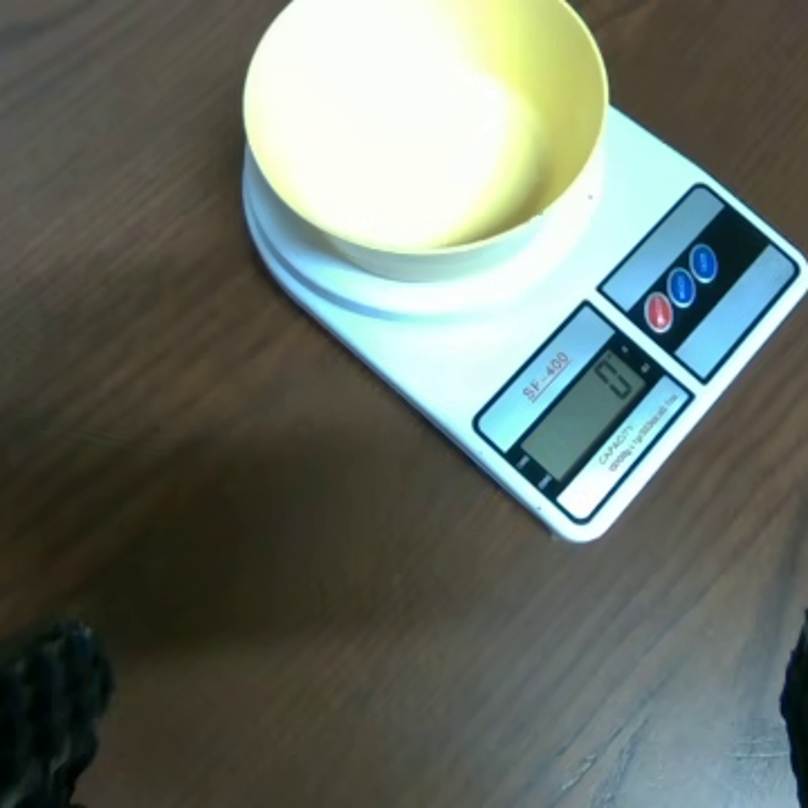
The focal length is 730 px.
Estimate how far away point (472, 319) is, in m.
0.276
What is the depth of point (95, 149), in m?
0.329
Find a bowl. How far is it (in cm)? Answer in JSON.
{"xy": [425, 124], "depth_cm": 28.0}
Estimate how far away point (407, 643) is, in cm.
26.0
